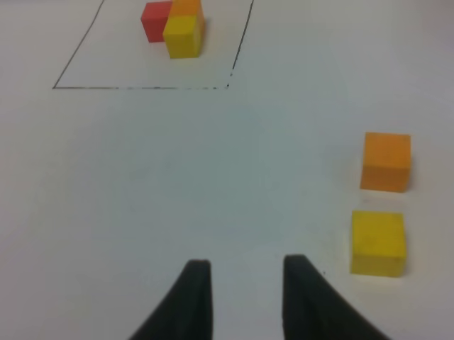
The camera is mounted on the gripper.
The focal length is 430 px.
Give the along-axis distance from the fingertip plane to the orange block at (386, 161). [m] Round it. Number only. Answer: 0.27
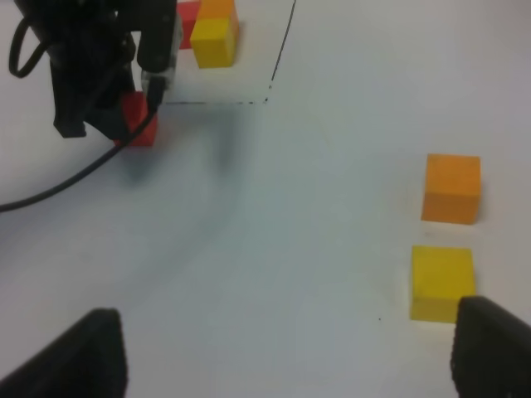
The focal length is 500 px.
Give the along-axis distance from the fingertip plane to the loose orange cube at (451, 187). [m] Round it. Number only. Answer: 0.27
